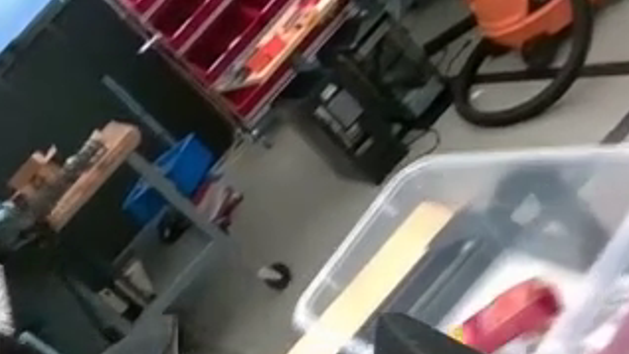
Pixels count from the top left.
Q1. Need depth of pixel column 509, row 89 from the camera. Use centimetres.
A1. Its depth is about 271.4 centimetres.

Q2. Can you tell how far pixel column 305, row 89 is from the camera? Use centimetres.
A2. Its depth is about 300.6 centimetres.

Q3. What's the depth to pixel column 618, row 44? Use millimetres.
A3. I'd estimate 2444 millimetres.

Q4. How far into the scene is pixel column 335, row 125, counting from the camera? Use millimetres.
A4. Depth: 2899 millimetres.

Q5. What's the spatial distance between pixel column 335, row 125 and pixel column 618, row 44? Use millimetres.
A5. 1079 millimetres

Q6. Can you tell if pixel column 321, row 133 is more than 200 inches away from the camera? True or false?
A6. false

